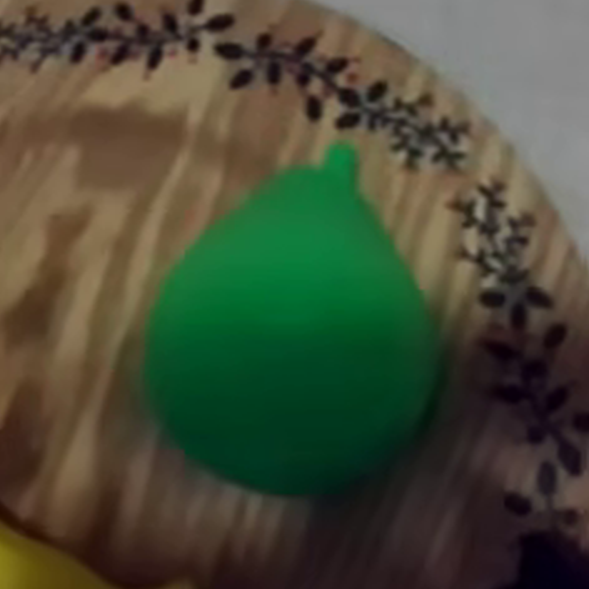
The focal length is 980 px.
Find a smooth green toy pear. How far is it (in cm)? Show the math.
Pixel: (290, 360)
Opposite edges: (224, 218), (351, 484)
Apparent size = √((351 − 224)² + (484 − 218)²) = 295 px
Real size ≈ 6.3 cm
Distance from the camera = focal length × real size / apparent size = 980 × 6.3 / 295 = 20.9 cm
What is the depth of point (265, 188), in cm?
22.7
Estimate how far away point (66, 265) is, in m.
0.266
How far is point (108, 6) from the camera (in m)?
0.272
